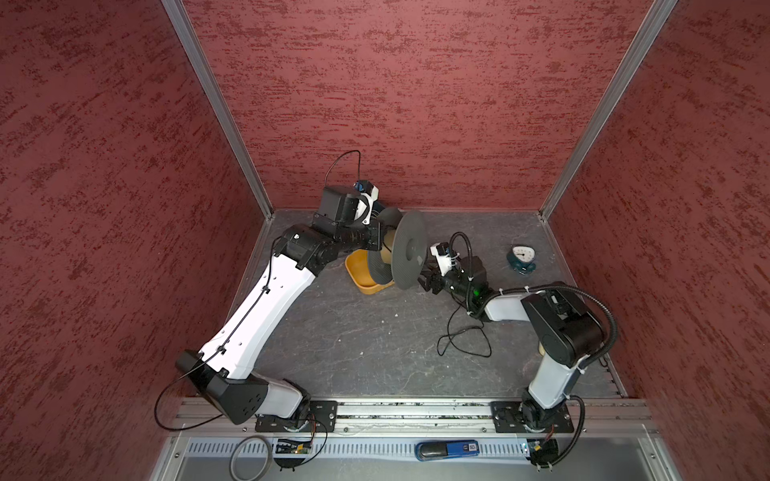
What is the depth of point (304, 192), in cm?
121.9
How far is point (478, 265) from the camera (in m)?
0.754
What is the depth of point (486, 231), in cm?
119.1
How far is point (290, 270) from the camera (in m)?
0.450
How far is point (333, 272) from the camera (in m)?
1.052
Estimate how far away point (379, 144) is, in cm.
101.7
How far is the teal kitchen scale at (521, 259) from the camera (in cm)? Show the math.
Edge pixels: (521, 244), (521, 274)
Real span ≈ 10.9 cm
Span in pixels = 274 − 244 = 30 px
Focal length ≈ 290 px
Distance from the camera = focal length × real span ÷ span in pixels = 290 × 10.9 ÷ 30 = 105.4 cm
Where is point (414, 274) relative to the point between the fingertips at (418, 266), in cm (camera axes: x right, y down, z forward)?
-1.5, 2.1, -3.0
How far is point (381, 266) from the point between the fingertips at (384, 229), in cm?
9.3
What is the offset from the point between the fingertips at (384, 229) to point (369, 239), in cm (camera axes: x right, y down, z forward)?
-2.7, 2.4, -9.5
